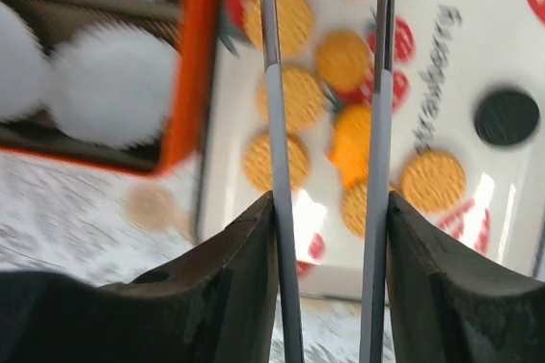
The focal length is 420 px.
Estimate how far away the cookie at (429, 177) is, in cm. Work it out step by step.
Physical size: about 4.8 cm
Opposite edges: (411, 159), (455, 203)
Size in pixels = sqrt((455 - 411)^2 + (203 - 159)^2) = 62 px
Distance from the camera = focal length * physical size / size in pixels = 420 * 4.8 / 62 = 32.5 cm
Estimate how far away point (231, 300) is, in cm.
7.1
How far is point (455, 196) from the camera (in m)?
0.314
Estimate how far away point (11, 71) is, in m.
0.302
